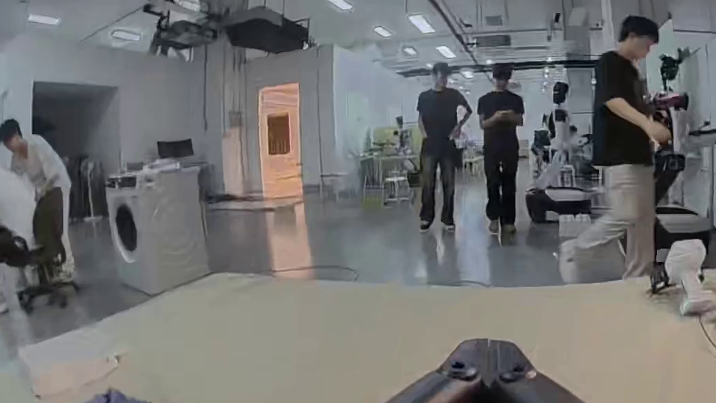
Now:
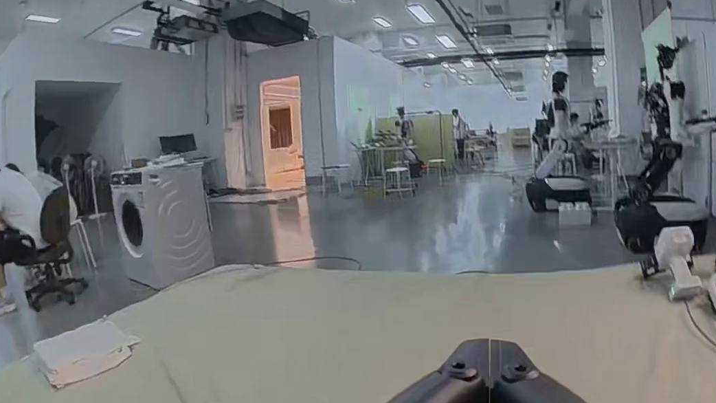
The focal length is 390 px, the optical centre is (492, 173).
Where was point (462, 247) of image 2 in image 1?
[461, 258]
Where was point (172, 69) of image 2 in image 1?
[171, 74]
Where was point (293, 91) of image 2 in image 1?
[291, 99]
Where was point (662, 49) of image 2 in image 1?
[665, 60]
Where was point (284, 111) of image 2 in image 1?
[283, 119]
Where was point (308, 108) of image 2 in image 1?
[307, 116]
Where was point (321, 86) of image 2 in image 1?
[320, 95]
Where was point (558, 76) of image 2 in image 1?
[559, 87]
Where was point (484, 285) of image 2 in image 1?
[485, 296]
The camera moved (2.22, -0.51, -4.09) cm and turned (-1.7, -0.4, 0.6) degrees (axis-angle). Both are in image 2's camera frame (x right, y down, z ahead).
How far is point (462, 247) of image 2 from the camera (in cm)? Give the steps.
In image 1: (461, 258)
Lens distortion: small
Corrected for the turn = (461, 258) rotated by (1.7, 0.4, -0.6) degrees = (465, 246)
Disparity in x = 465 - 462 = 3 px, too small to triangulate
Depth ≈ 319.4 cm
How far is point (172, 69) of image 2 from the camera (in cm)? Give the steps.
In image 1: (171, 74)
Lens distortion: too large to triangulate
Depth ≈ 598.2 cm
